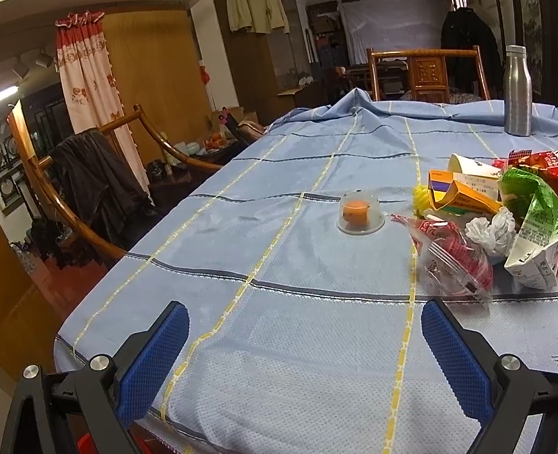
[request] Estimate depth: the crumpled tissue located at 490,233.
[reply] Roughly 16.7 cm from the viewpoint.
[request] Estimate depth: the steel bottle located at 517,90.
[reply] Roughly 39.6 cm from the viewpoint.
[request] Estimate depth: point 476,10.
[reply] Roughly 145.2 cm from the viewpoint.
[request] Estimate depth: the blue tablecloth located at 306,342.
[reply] Roughly 20.5 cm from the viewpoint.
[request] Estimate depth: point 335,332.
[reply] Roughly 20.7 cm from the viewpoint.
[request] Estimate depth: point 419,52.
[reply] Roughly 98.7 cm from the viewpoint.
